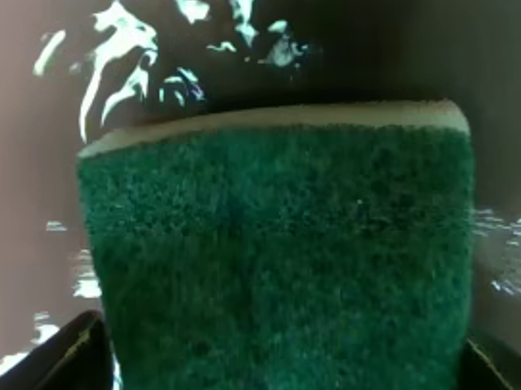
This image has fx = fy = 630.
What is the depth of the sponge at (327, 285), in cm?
8.5
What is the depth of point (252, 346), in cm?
8.5
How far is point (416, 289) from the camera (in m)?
0.083
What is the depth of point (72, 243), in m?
0.114
